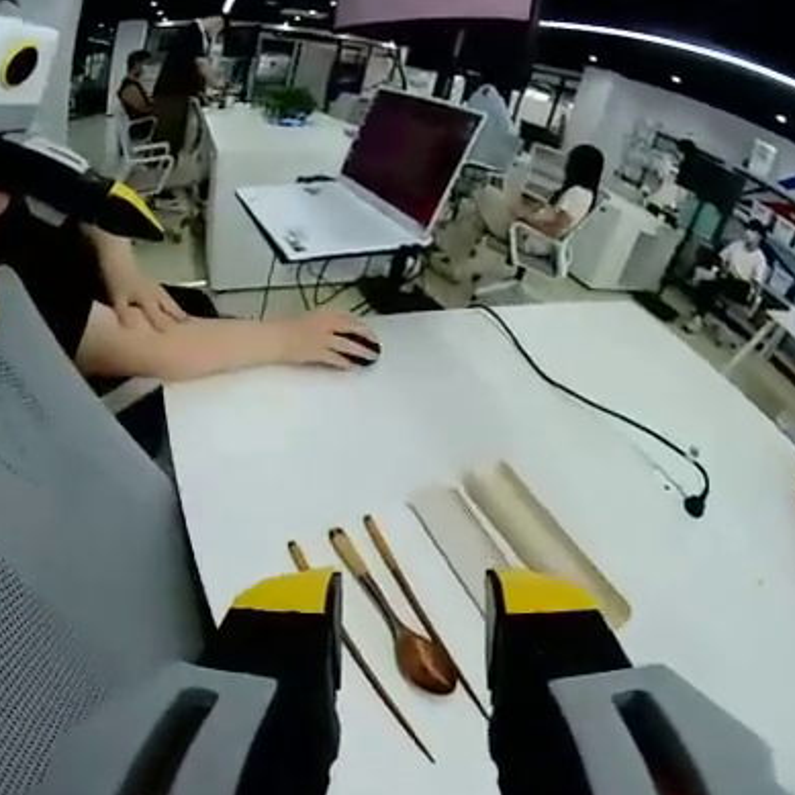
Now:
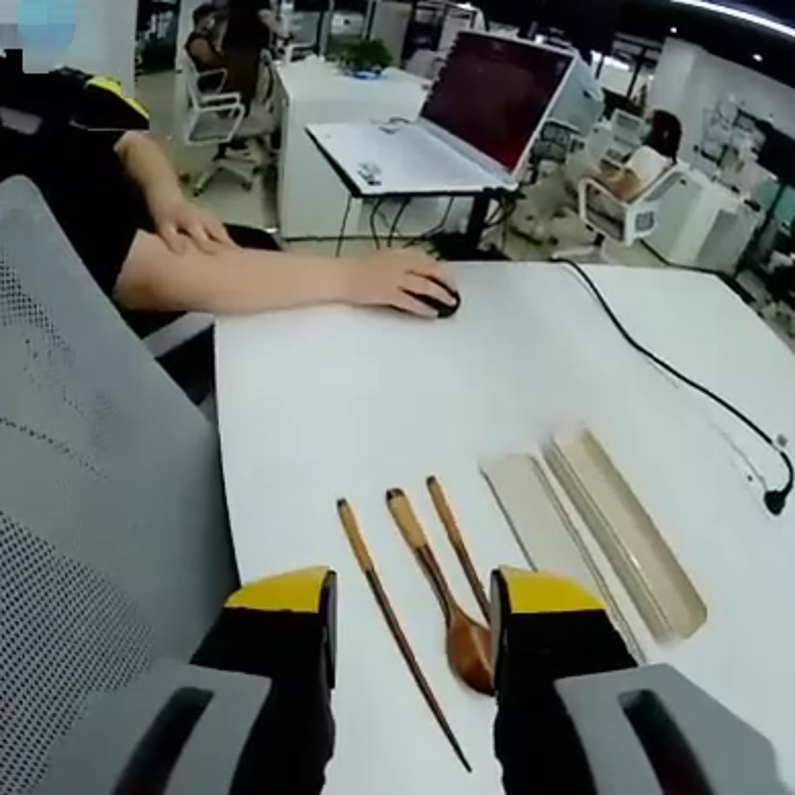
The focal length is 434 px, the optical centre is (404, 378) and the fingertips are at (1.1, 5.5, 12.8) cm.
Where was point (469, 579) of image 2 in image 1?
[408, 600]
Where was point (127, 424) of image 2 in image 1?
[103, 484]
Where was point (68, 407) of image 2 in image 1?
[53, 468]
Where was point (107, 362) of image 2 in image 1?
[82, 429]
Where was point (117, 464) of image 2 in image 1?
[98, 519]
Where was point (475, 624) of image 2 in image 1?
[419, 637]
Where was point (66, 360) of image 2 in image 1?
[49, 427]
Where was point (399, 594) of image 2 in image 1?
[349, 616]
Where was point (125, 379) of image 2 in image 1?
[97, 442]
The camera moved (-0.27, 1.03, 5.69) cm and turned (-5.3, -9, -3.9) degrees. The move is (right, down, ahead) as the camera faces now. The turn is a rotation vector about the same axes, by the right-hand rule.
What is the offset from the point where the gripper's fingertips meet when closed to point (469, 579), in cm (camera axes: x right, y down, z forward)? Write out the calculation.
In image 1: (408, 600)
Lens distortion: too large to triangulate
Depth ≈ 30.6 cm
Right of the camera ≈ 5.0 cm
Down from the camera ≈ 15.5 cm
Offset = (right, down, depth) − fingertips = (5.0, 15.5, 30.6) − (1.1, 5.5, 12.8) = (3.9, 10.0, 17.8) cm
Would the fingertips close on that exact spot? no
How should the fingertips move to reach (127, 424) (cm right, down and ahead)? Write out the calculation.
In image 1: (103, 484)
Lens distortion: too large to triangulate
Depth ≈ 25.3 cm
Right of the camera ≈ -19.0 cm
Down from the camera ≈ 3.1 cm
Offset = (right, down, depth) − fingertips = (-19.0, 3.1, 25.3) − (1.1, 5.5, 12.8) = (-20.1, -2.4, 12.5) cm
Would the fingertips close on that exact spot? no
